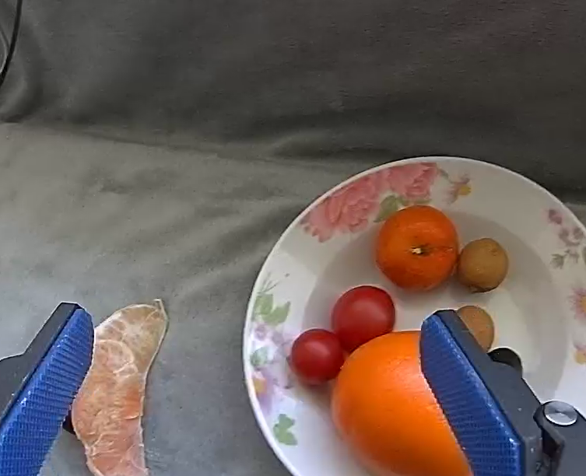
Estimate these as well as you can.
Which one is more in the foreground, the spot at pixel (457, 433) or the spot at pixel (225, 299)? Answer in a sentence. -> Of the spot at pixel (457, 433) and the spot at pixel (225, 299), the one in front from the camera's view is the spot at pixel (457, 433).
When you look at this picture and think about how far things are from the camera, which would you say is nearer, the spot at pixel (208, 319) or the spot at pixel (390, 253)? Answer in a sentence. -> Of the spot at pixel (208, 319) and the spot at pixel (390, 253), the one in front from the camera's view is the spot at pixel (390, 253).
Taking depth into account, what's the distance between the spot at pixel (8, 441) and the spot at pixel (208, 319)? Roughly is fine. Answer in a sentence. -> The real-world distance between the spot at pixel (8, 441) and the spot at pixel (208, 319) is approximately 8 inches.
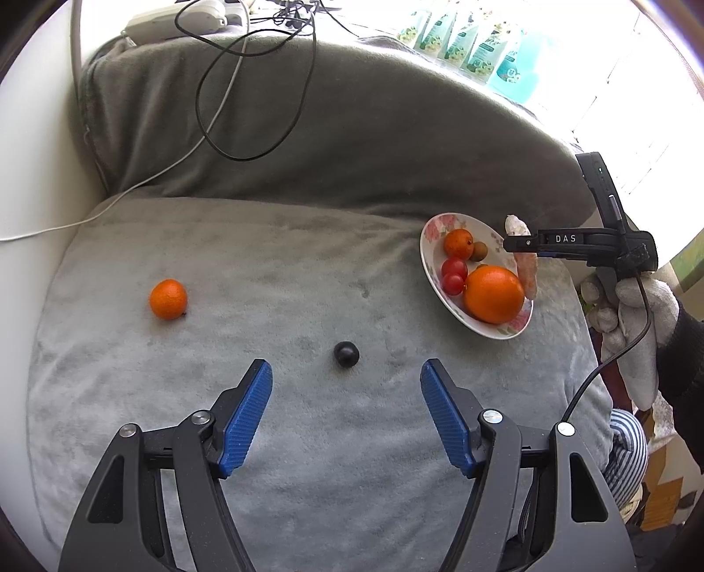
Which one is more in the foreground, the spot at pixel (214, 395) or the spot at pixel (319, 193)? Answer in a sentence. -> Of the spot at pixel (214, 395) and the spot at pixel (319, 193), the one in front from the camera's view is the spot at pixel (214, 395).
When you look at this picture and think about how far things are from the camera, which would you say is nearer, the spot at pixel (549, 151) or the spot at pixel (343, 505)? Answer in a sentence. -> Of the spot at pixel (549, 151) and the spot at pixel (343, 505), the one in front from the camera's view is the spot at pixel (343, 505).
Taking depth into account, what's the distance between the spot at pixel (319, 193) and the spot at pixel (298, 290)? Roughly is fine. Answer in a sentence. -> The real-world distance between the spot at pixel (319, 193) and the spot at pixel (298, 290) is approximately 6 inches.
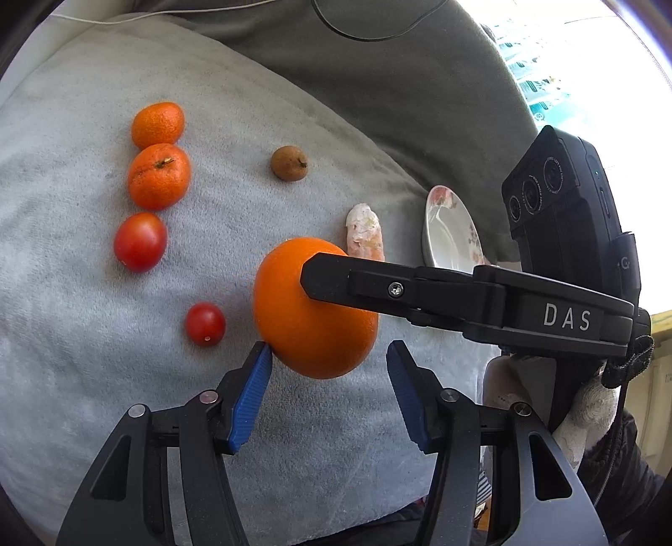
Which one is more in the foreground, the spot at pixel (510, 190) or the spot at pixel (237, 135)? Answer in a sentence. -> Of the spot at pixel (510, 190) and the spot at pixel (237, 135), the one in front from the camera's view is the spot at pixel (510, 190).
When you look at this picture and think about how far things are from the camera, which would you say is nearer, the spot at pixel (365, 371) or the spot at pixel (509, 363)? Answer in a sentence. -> Of the spot at pixel (365, 371) and the spot at pixel (509, 363), the one in front from the camera's view is the spot at pixel (509, 363).
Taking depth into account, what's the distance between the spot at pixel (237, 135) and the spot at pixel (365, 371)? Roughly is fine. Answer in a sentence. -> The real-world distance between the spot at pixel (237, 135) and the spot at pixel (365, 371) is approximately 9 inches.
